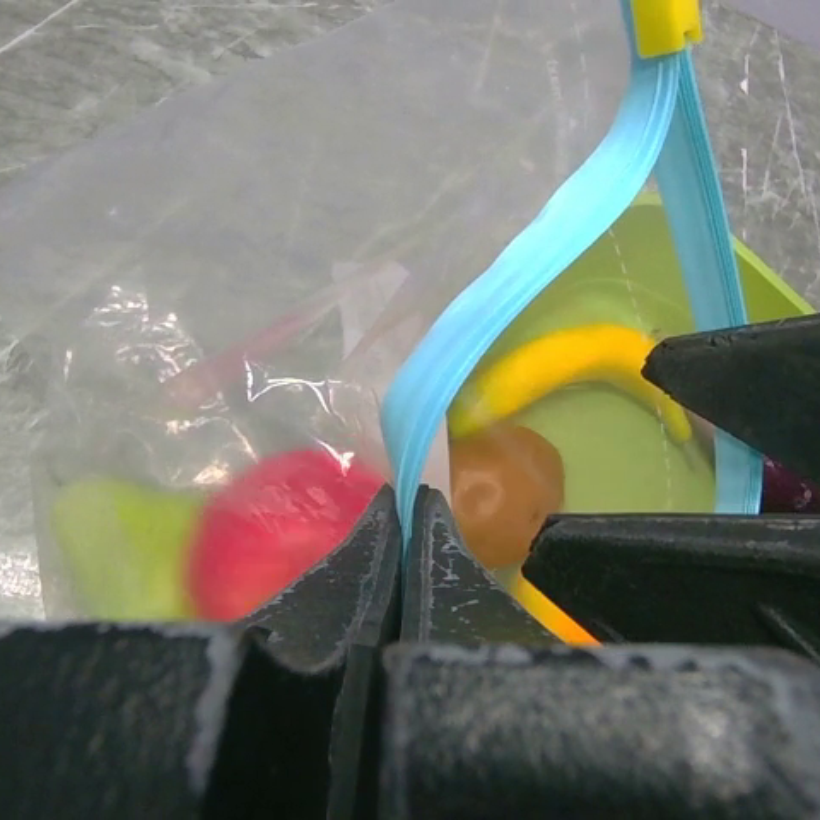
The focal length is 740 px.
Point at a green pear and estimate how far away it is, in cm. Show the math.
Position in the image: (125, 521)
Opposite edges: (58, 542), (185, 558)
Span in pixels = √((185 - 58)² + (558 - 542)²) = 128 px
Physical span ≈ 5.5 cm
Depth = focal length × physical span / span in pixels = 740 × 5.5 / 128 = 31.8 cm
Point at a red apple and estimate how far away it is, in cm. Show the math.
Position in the image: (281, 516)
Opposite edges: (188, 589), (354, 459)
Span in pixels = √((354 - 188)² + (589 - 459)²) = 211 px
Physical span ≈ 9.8 cm
Depth = focal length × physical span / span in pixels = 740 × 9.8 / 211 = 34.4 cm
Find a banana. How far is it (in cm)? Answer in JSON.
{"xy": [583, 354], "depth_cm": 41.6}
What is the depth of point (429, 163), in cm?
47.1
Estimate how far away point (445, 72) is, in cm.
50.2
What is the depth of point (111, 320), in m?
0.366
